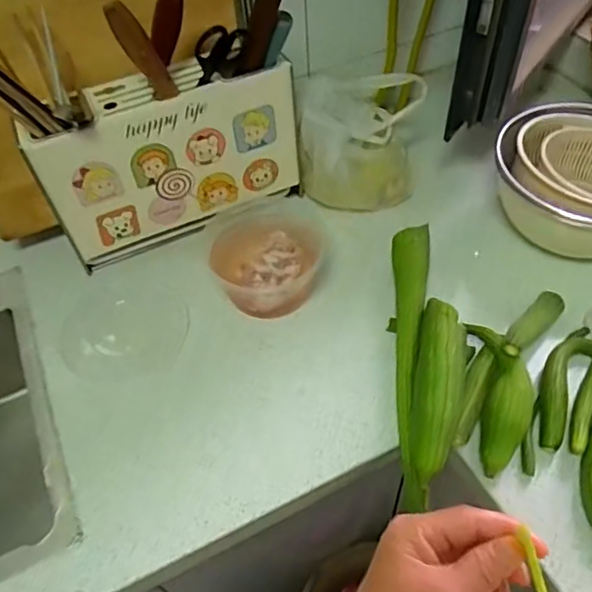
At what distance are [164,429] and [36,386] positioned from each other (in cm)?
18.2

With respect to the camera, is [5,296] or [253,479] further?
[5,296]

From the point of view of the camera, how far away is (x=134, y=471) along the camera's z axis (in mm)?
631

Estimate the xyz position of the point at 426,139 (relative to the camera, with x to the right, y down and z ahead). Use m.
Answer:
(0.238, -0.286, 1.004)

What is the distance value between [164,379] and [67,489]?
0.17 meters

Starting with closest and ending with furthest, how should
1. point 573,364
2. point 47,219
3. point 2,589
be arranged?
point 2,589
point 573,364
point 47,219

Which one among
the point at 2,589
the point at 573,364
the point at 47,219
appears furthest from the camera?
the point at 47,219

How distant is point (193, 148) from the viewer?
0.73 metres

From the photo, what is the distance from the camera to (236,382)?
0.70 meters

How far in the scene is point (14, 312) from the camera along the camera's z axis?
795 mm

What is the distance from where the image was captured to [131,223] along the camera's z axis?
0.78 metres

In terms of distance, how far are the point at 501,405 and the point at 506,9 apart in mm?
465

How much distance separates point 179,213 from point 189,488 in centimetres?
39.4

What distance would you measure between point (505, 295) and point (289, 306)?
11.63 inches

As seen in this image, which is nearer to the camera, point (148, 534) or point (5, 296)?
point (148, 534)

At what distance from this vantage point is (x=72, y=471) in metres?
0.64

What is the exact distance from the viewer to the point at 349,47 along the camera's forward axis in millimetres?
943

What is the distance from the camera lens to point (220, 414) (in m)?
0.67

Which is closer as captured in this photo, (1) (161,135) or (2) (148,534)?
(2) (148,534)

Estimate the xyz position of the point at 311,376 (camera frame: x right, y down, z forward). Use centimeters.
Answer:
(2.0, 10.3, 69.9)

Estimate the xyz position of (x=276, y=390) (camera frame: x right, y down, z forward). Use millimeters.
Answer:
(-24, 119, 689)

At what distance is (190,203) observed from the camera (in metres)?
0.80

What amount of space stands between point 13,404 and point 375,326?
0.61 metres
